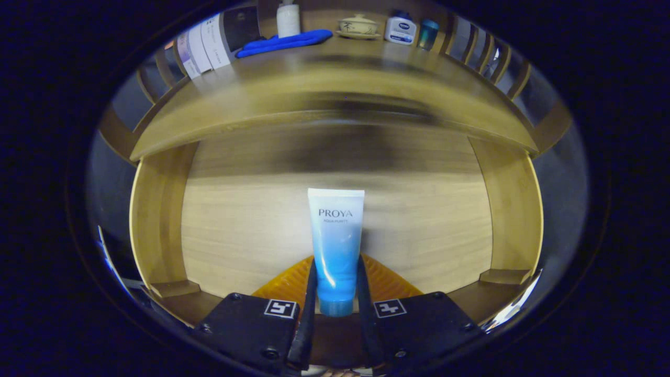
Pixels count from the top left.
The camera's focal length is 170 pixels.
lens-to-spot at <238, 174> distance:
198 millimetres
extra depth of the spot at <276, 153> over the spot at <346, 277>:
94 millimetres
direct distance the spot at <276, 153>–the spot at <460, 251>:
292 millimetres
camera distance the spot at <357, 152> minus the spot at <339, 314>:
111 millimetres
